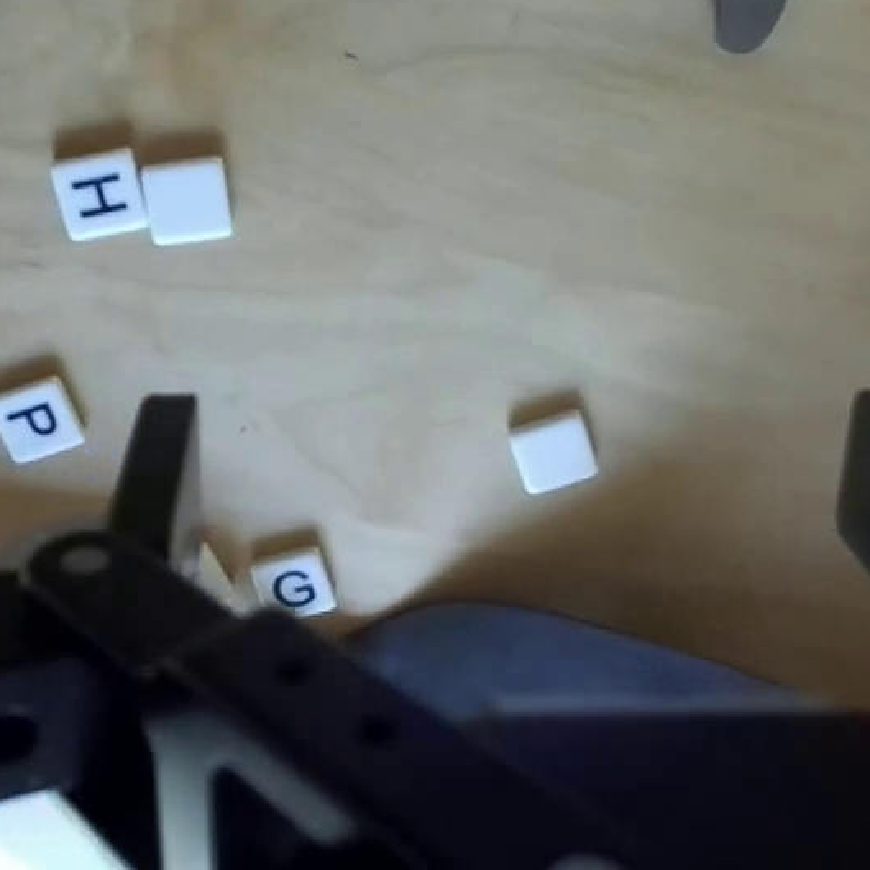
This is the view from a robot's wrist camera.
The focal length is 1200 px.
Not the length, the width: how wide is the blank white block @ <183, 186>?
-> 1.8 centimetres.
what depth is the blank white block @ <183, 186> at
A. 27.3 centimetres
B. 14.1 centimetres
-> A
